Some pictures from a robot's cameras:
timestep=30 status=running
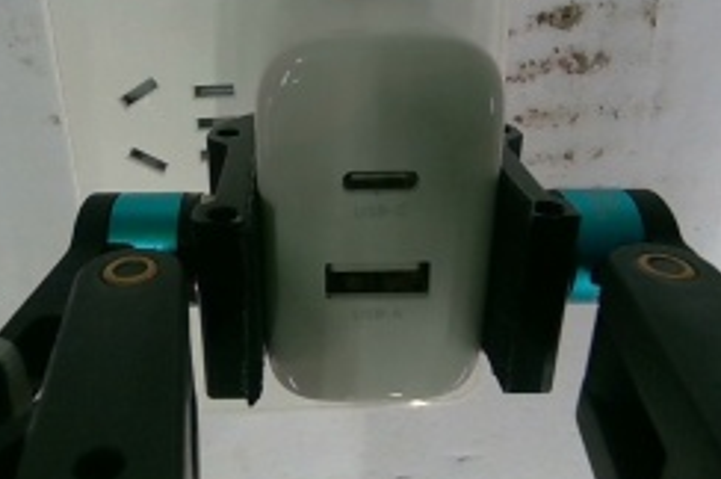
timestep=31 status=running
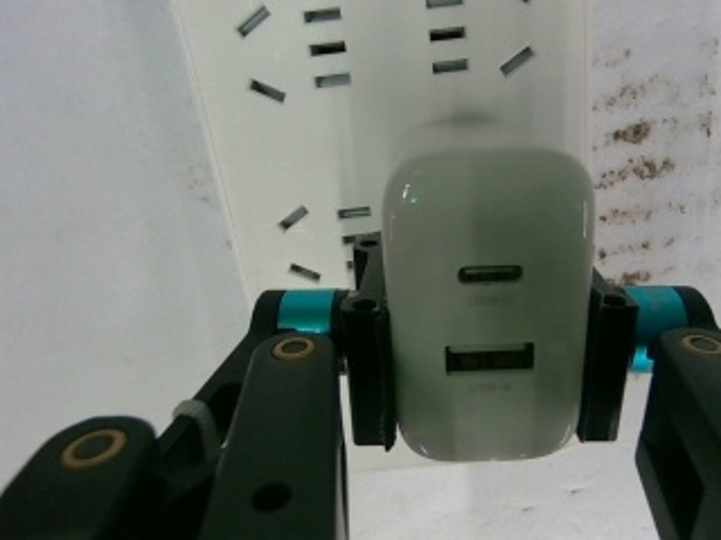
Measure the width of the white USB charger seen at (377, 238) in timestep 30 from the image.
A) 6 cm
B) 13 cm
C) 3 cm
C)
